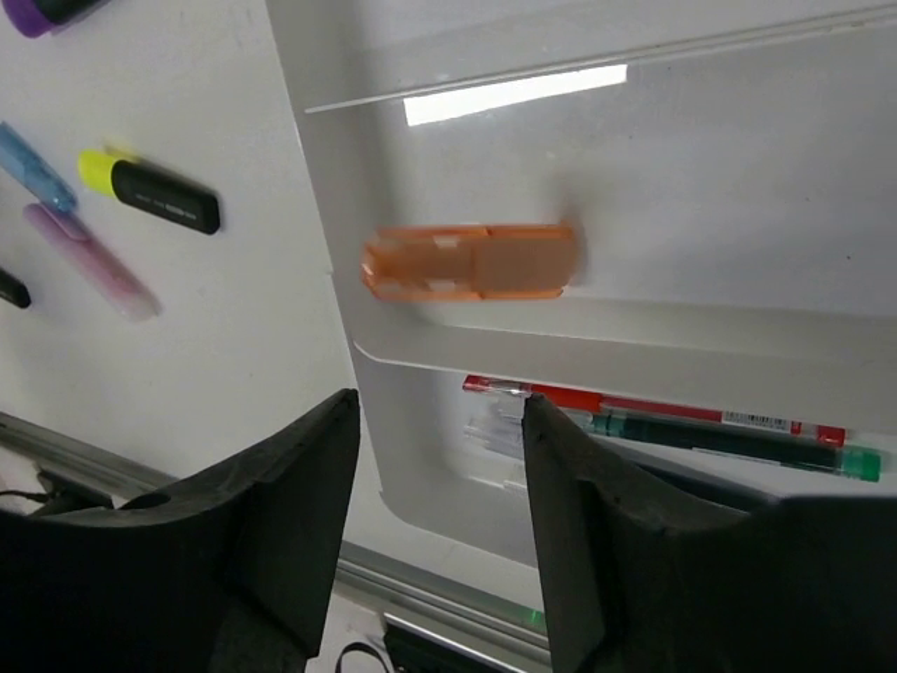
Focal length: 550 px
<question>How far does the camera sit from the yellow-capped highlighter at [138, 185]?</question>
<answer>about 12.5 inches</answer>
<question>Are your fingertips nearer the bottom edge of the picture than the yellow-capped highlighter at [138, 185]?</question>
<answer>yes</answer>
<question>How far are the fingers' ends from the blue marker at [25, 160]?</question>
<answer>about 16.0 inches</answer>
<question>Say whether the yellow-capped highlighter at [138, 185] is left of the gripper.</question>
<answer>yes</answer>
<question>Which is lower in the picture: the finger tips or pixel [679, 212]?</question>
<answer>the finger tips</answer>
